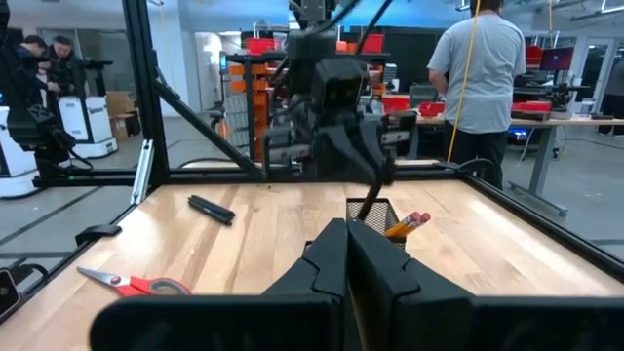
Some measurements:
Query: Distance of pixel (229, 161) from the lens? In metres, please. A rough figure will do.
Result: 0.83
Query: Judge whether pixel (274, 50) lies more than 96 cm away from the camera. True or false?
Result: true
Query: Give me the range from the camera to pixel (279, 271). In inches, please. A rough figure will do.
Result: 16
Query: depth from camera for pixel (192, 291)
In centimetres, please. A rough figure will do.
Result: 37
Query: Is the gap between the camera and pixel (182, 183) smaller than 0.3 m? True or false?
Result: false
